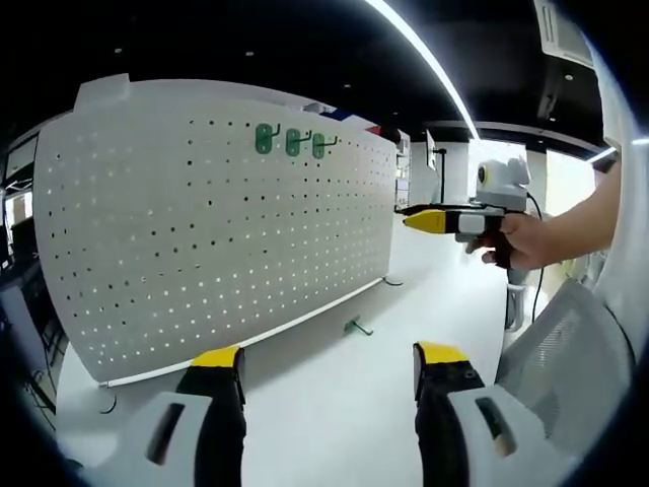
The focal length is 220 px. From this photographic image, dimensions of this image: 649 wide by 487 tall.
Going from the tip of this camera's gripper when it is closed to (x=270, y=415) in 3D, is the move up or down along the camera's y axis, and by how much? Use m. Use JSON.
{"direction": "down", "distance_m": 0.150}

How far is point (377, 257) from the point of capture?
1.766ft

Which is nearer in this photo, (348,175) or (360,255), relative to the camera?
(348,175)

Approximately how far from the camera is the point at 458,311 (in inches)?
15.98

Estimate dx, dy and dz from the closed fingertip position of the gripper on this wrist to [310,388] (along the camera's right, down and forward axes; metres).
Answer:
(-0.020, 0.136, 0.119)

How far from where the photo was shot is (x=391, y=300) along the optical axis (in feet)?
1.551

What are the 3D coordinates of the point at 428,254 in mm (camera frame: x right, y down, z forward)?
(417, 24, 821)

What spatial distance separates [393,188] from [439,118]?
4.863 meters

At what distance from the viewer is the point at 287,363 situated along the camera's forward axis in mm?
286

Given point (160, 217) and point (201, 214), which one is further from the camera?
point (201, 214)

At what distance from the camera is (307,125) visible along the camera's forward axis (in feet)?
1.000

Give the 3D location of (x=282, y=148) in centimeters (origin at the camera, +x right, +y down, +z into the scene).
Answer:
(-6.6, -14.6, 28.7)

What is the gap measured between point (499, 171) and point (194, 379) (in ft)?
1.104

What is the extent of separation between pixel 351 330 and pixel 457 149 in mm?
5949

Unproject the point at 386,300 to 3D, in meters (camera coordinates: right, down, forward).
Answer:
(0.137, 0.121, 0.472)

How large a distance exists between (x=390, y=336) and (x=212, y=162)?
38.8cm

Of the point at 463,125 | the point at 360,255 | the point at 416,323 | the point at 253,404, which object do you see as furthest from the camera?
the point at 463,125

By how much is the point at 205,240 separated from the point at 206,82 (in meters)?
2.926

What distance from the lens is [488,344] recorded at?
0.288 m

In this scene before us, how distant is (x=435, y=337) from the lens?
0.336 meters

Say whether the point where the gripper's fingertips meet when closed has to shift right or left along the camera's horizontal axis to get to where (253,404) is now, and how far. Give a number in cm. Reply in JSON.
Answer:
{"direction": "left", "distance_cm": 9.1}

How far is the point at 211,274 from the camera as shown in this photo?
25.6cm

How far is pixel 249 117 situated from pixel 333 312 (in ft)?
1.253

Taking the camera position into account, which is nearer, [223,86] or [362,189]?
[362,189]

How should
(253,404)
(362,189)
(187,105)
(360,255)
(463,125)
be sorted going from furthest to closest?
(463,125) → (360,255) → (362,189) → (253,404) → (187,105)

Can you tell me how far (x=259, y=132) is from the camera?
255mm

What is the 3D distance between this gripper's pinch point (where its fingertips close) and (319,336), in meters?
0.254
